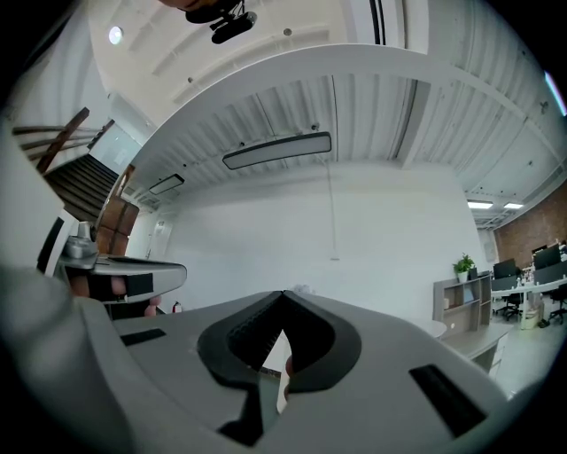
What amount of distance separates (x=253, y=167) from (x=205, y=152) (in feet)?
2.541

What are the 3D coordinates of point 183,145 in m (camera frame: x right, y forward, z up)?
(-1.458, 1.510, 1.155)

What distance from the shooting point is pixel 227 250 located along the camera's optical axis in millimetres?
1657

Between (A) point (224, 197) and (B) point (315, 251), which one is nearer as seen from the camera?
(B) point (315, 251)

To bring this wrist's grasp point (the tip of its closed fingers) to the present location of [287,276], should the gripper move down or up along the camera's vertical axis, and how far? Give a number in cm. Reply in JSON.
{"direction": "down", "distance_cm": 47.1}

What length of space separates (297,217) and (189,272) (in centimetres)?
179.6

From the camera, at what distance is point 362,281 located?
107.0 centimetres

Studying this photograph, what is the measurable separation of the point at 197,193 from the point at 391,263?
10.837 ft

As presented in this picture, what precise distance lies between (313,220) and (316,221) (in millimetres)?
42

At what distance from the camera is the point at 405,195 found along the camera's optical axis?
1215mm

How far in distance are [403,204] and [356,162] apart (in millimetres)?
821

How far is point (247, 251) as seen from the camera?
1.560 meters

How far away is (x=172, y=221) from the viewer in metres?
2.403

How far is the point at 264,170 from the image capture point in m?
2.029

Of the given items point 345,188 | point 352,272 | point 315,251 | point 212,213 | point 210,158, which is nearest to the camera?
point 352,272

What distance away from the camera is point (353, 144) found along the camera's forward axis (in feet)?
4.620

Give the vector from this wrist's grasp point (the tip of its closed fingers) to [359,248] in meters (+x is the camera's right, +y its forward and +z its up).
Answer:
(0.747, 1.088, -0.180)

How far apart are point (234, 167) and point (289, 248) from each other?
3.787 feet

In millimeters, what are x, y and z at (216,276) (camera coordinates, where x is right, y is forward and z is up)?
(-864, 1555, -662)

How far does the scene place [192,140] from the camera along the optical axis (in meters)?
1.449

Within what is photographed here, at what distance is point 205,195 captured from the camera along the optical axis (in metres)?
2.308

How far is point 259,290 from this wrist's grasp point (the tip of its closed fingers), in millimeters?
1413

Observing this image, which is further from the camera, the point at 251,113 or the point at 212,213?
the point at 212,213

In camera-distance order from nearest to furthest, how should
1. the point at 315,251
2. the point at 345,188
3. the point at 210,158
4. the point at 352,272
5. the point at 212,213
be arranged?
the point at 352,272 < the point at 315,251 < the point at 345,188 < the point at 210,158 < the point at 212,213

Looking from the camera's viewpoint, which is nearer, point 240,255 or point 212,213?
point 240,255

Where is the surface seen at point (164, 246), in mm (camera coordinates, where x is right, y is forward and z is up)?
(-2455, 2190, -436)

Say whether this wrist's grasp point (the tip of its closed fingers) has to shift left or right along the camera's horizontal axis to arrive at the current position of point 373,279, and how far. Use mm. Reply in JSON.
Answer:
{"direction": "right", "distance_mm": 833}
